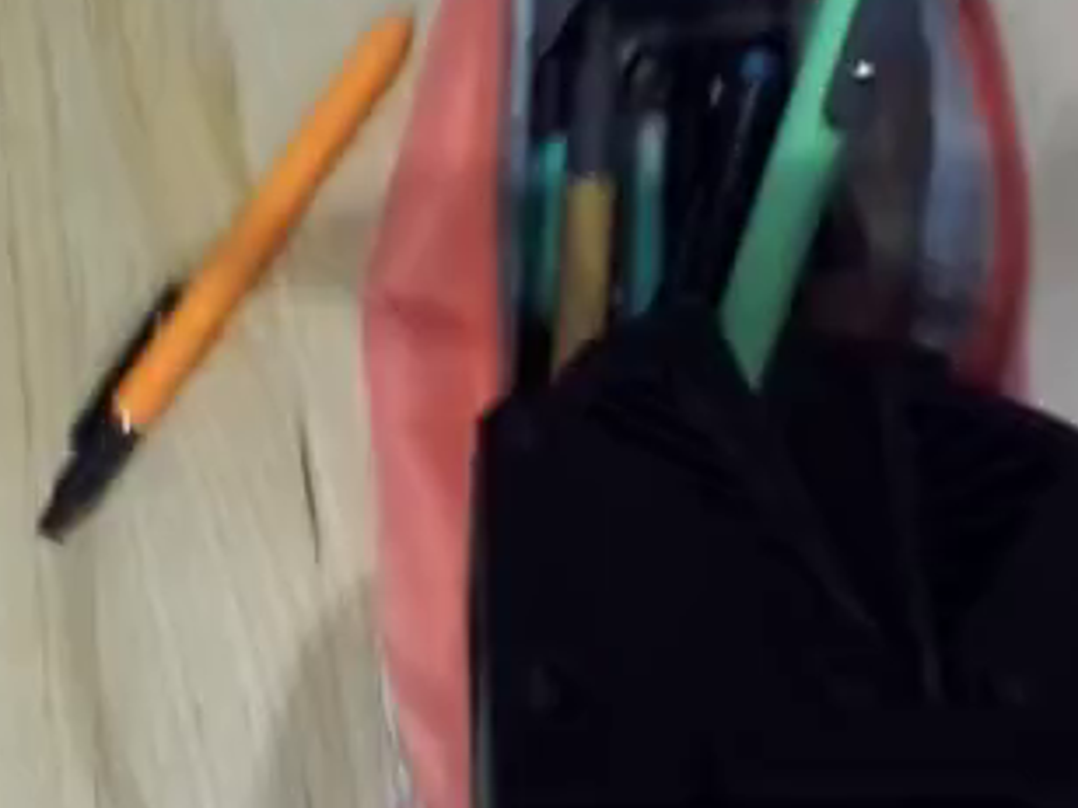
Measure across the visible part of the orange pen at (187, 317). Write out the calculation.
Physical size ≈ 14.3 cm
Endpoints: (40, 527), (400, 15)
Size in pixels = √((400 − 40)² + (527 − 15)²) = 626 px
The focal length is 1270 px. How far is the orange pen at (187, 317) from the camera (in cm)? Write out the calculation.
Distance = focal length × physical size / size in pixels = 1270 × 14.3 / 626 = 29.0 cm
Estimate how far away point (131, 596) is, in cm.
29.2
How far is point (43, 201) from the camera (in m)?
0.306
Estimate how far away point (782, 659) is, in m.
0.124
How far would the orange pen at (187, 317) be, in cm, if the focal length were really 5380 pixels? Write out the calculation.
Distance = focal length × physical size / size in pixels = 5380 × 14.3 / 626 = 122.9 cm
